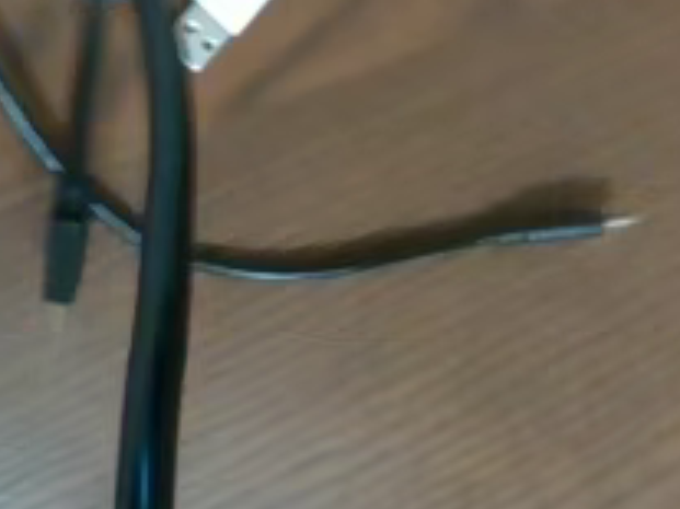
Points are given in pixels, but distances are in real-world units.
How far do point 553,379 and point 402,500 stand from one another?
0.163ft

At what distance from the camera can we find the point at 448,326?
28.0 centimetres

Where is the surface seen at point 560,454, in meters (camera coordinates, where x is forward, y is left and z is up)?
(0.290, -0.055, -0.052)

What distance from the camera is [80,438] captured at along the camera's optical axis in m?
0.257

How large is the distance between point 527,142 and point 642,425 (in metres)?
0.080

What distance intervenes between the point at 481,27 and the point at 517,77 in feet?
0.050

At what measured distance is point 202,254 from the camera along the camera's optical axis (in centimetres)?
26.1

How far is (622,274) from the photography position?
0.291 meters

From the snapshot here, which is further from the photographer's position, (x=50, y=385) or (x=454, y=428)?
(x=454, y=428)

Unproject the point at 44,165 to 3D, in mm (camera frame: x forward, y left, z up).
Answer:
(250, 71, 22)

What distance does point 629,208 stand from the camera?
0.290 metres

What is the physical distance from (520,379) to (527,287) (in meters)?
0.024

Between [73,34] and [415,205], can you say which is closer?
[73,34]

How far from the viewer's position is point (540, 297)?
286 mm

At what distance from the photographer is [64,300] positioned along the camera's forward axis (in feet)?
0.830

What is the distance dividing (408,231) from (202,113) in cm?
6.0

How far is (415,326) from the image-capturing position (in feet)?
0.911

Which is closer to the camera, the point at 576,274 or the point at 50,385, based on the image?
the point at 50,385

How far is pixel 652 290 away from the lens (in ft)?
0.963

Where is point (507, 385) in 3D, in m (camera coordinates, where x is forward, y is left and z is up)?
(0.285, -0.041, -0.034)

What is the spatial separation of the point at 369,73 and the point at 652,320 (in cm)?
9.7
